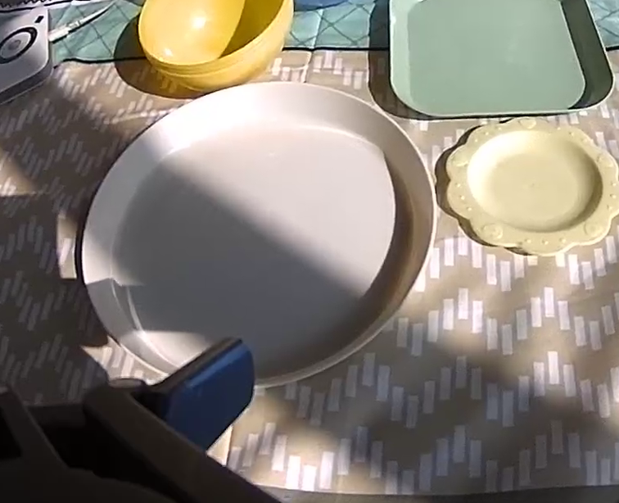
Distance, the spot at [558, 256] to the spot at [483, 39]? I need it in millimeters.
174 millimeters
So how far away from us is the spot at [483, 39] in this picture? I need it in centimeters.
38.3 centimeters
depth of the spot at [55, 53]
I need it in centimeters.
44.5 centimeters
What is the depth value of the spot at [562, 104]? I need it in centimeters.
34.5 centimeters
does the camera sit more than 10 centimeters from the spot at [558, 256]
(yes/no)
yes
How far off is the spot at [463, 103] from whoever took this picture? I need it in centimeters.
35.7 centimeters
